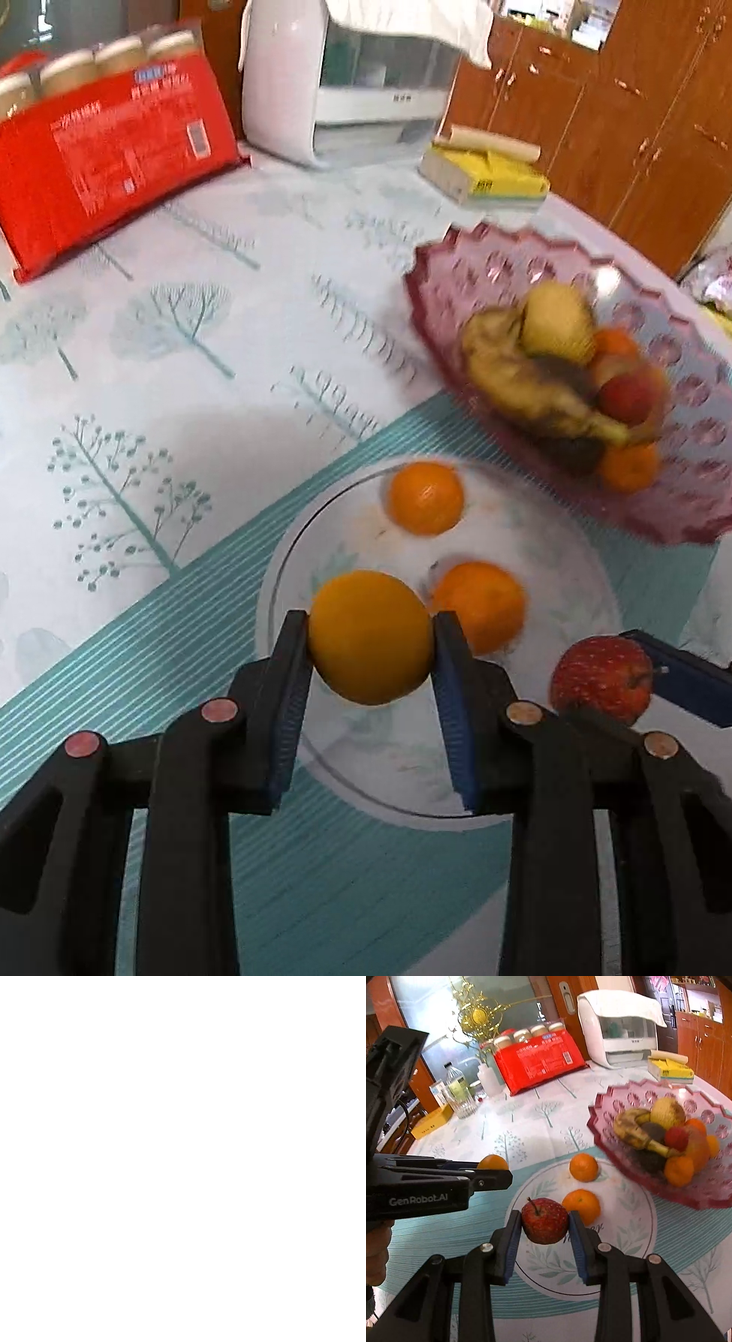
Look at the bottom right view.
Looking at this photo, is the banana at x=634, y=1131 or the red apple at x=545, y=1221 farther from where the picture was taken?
banana
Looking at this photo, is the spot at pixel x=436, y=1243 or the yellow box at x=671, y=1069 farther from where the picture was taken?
yellow box at x=671, y=1069
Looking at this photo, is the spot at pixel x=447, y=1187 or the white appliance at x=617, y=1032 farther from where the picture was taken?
white appliance at x=617, y=1032
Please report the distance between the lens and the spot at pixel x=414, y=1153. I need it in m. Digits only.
0.496
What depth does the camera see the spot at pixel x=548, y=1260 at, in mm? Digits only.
178
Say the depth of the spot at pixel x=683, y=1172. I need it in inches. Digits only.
6.2
